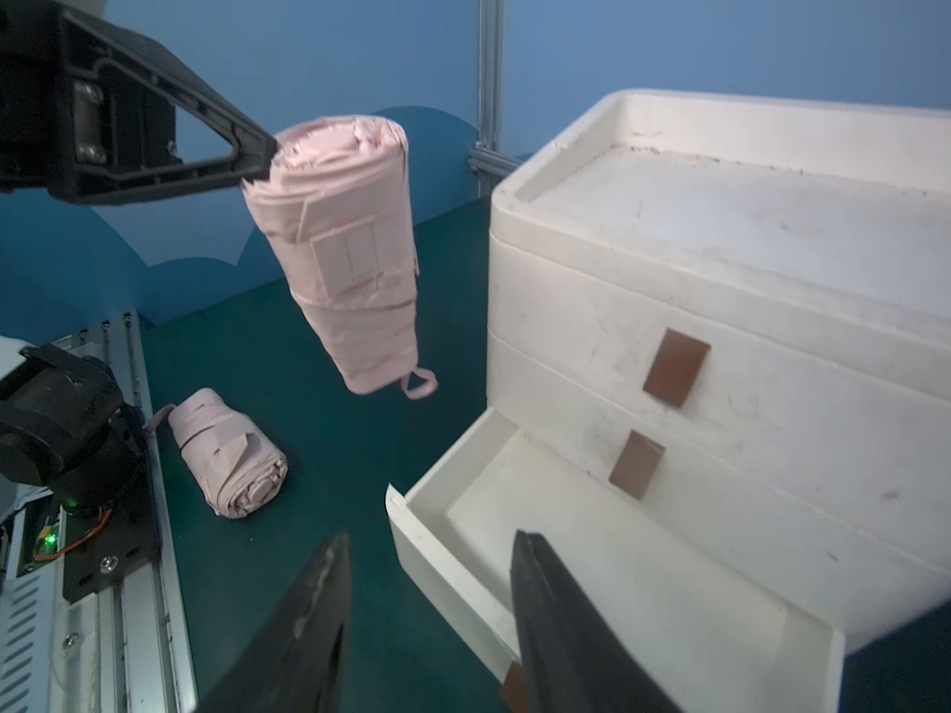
Q1. quick check: the open bottom drawer @ (564, 524) left or right of the tool tip
A1. Right

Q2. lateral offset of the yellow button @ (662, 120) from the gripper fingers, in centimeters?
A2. This image doesn't seem to have a yellow button in it.

